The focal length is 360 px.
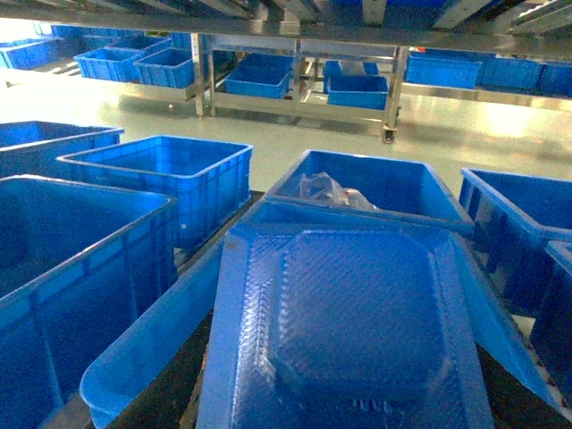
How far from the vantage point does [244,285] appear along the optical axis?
2.66 inches

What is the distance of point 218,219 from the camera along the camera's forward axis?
0.883 metres

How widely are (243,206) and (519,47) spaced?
0.765 metres

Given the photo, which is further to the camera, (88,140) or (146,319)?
(88,140)

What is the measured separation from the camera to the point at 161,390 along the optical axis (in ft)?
0.198

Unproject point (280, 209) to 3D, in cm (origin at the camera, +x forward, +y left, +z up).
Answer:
(61.5, 2.4, 2.3)

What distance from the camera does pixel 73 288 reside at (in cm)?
39.3

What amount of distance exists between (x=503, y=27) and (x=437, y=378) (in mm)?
951

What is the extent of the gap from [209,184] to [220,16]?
17.58 inches

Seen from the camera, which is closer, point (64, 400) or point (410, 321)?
point (410, 321)

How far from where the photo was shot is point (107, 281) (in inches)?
17.76

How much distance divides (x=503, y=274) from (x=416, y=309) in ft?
2.379

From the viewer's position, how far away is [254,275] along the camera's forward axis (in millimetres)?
68

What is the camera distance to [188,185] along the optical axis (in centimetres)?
71.7

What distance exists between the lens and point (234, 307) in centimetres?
6.7

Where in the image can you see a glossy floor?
(465, 125)

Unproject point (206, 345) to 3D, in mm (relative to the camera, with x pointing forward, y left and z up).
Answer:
(67, 16, -23)
